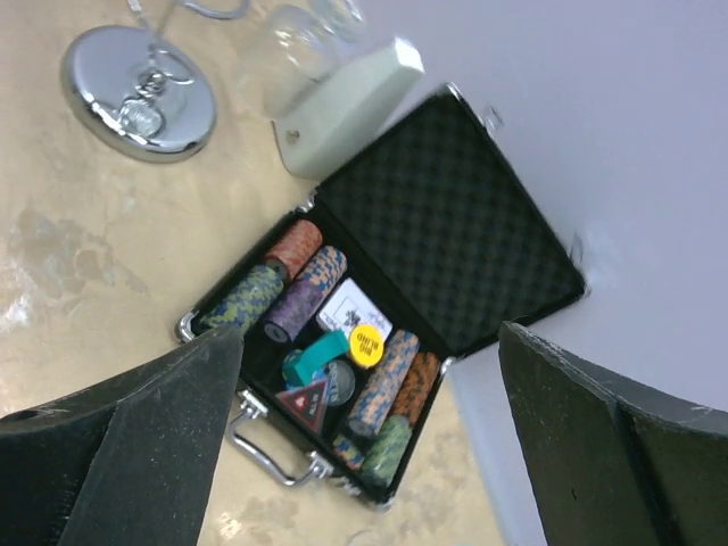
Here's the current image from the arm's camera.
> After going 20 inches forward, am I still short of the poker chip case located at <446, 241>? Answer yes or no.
no
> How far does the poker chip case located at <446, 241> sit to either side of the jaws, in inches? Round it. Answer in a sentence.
To be in line with the poker chip case located at <446, 241>, the fingertips should slide 3 inches right.
